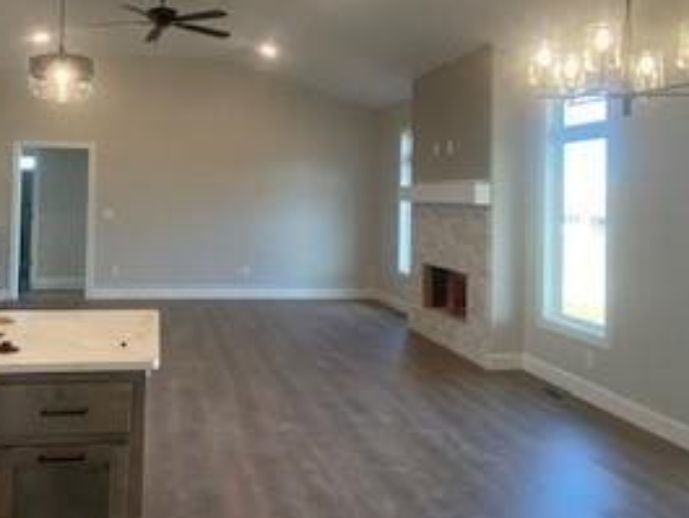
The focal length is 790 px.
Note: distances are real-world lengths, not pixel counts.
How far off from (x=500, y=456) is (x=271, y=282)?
630 cm

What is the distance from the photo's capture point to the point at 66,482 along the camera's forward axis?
2.38 metres

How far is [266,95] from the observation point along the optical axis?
33.7ft

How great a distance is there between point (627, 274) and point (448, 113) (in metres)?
2.74

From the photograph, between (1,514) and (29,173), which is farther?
(29,173)

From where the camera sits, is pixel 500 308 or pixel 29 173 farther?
pixel 29 173

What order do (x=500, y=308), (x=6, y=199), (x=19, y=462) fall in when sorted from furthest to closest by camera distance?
(x=6, y=199)
(x=500, y=308)
(x=19, y=462)

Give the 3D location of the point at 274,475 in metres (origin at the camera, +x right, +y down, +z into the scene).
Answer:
(-0.38, 1.06, 4.04)

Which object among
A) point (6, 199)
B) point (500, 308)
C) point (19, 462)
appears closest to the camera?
point (19, 462)

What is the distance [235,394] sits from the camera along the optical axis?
18.3 feet

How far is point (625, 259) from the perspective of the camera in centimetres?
530

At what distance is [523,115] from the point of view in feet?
21.5

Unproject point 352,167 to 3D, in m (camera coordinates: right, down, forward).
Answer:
(0.06, -1.26, 10.67)

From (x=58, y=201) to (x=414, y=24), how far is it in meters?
6.41

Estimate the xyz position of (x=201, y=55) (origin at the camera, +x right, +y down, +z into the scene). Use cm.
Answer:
(-189, -266, 988)

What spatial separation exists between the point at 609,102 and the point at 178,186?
6229 mm

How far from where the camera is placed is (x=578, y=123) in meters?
6.00

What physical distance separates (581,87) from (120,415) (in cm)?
218

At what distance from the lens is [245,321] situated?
8.55 meters

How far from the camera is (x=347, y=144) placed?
418 inches

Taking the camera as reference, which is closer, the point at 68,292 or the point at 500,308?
the point at 500,308

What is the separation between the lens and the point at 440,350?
7.48 metres

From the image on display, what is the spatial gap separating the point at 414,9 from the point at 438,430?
3.25m
